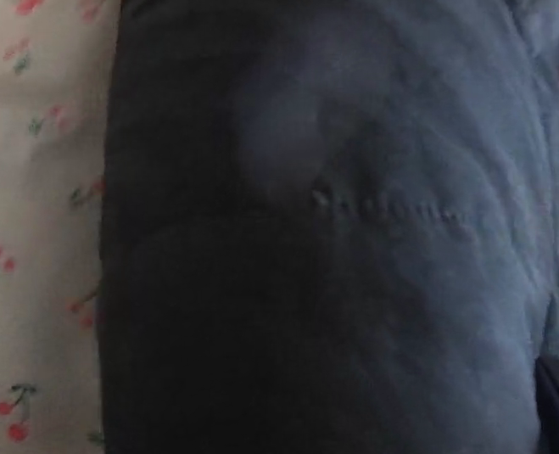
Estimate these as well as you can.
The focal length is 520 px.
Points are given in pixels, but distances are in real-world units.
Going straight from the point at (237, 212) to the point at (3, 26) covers 143mm.
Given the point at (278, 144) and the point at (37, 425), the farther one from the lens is the point at (37, 425).
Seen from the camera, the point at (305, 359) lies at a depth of 75mm.
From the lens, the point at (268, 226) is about 85mm away.
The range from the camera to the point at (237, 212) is 87mm.
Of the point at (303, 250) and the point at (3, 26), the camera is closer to the point at (303, 250).
